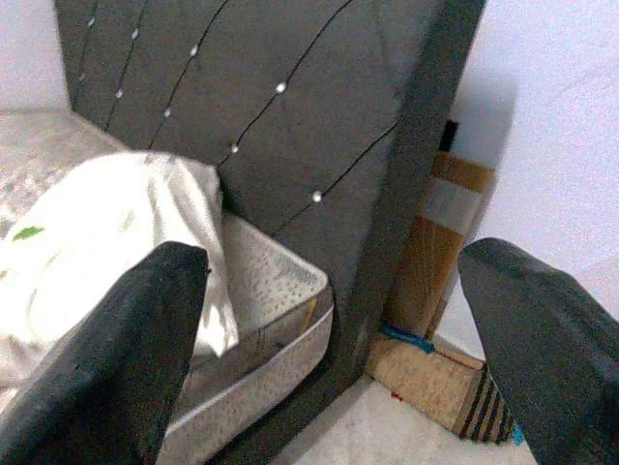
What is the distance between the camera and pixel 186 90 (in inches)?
38.13

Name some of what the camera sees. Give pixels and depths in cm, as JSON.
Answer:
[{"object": "brown box", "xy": [435, 384], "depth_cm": 104.3}]

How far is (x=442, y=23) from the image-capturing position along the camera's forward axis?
0.584 meters

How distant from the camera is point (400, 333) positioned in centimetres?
113.5

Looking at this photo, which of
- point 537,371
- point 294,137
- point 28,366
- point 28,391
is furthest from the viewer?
point 294,137

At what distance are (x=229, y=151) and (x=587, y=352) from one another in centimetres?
91.6

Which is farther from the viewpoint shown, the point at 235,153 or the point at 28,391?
the point at 235,153

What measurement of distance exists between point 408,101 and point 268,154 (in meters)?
0.332

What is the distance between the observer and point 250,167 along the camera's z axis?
2.929ft

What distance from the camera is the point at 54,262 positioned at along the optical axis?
513mm

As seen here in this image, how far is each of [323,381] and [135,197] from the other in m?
0.573

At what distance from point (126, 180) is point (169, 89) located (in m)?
0.434

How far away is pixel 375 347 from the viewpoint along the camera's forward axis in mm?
1122

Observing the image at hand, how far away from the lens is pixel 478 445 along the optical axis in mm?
1018

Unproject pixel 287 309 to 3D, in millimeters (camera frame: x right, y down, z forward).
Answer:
(-38, 140, 714)

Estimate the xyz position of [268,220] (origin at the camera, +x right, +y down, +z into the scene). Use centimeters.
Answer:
(-9.1, -2.5, 89.9)

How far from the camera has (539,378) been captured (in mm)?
74

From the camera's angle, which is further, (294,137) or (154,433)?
(294,137)
